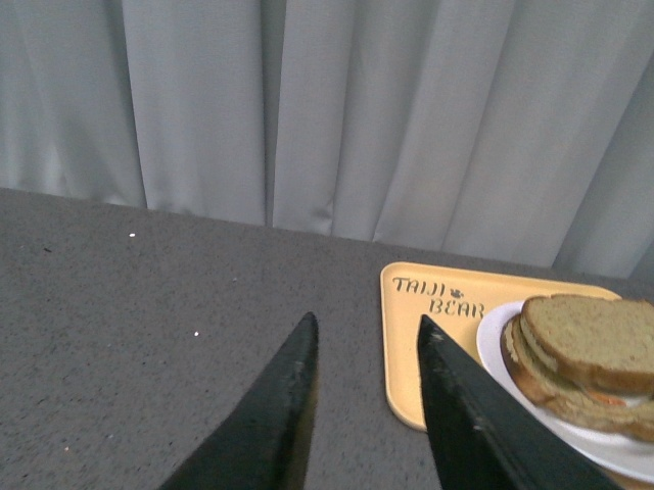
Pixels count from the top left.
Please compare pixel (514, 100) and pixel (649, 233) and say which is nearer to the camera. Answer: pixel (514, 100)
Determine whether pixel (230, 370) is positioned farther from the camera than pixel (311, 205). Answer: no
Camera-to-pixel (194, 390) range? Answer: roughly 35.4cm
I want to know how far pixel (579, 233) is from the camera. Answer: roughly 56.1cm
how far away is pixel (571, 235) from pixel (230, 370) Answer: roughly 49.1cm
